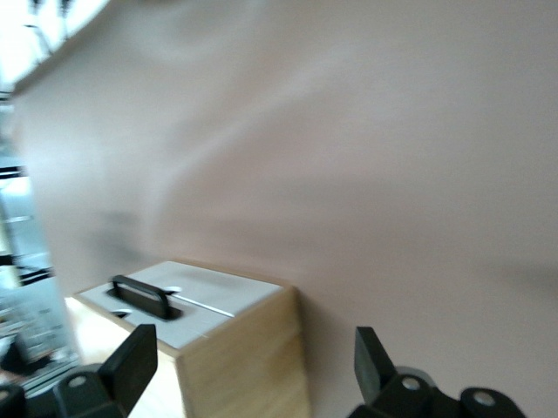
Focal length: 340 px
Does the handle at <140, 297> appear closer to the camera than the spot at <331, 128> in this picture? No.
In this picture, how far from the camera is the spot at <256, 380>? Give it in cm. 44 cm.
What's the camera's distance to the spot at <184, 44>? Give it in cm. 56 cm.
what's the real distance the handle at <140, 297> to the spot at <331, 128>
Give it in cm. 36 cm.
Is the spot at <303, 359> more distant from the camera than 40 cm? Yes.
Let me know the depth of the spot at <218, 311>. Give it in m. 0.45 m.
